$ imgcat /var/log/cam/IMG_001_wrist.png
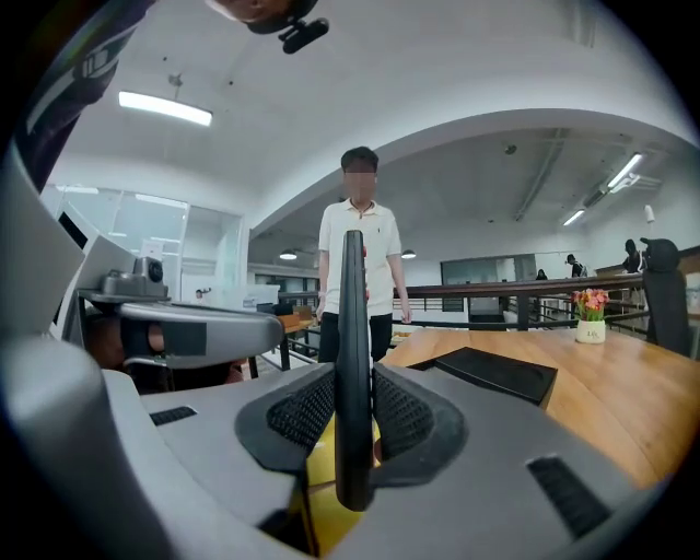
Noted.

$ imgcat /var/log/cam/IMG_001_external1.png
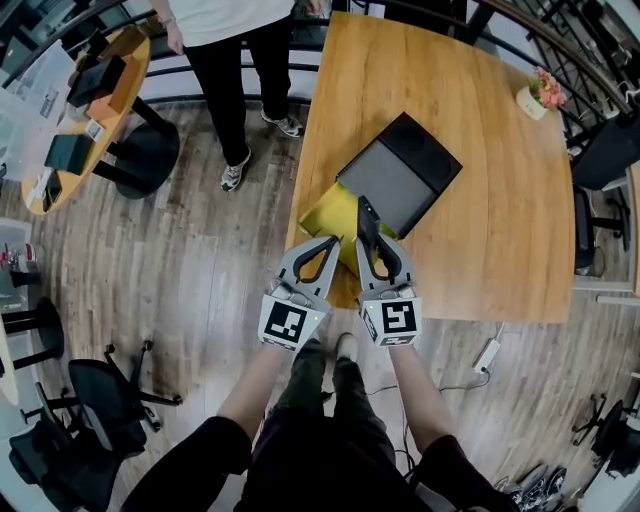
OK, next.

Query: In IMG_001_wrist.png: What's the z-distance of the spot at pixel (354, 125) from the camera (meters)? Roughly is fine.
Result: 1.4
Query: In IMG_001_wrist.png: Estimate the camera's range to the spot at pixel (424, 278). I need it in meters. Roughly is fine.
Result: 6.4
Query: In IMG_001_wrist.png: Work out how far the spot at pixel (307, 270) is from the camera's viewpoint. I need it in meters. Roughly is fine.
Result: 6.7
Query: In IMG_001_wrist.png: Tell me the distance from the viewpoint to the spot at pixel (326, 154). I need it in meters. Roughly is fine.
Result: 1.6
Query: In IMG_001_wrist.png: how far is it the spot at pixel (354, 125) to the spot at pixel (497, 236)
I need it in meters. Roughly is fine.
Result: 5.8
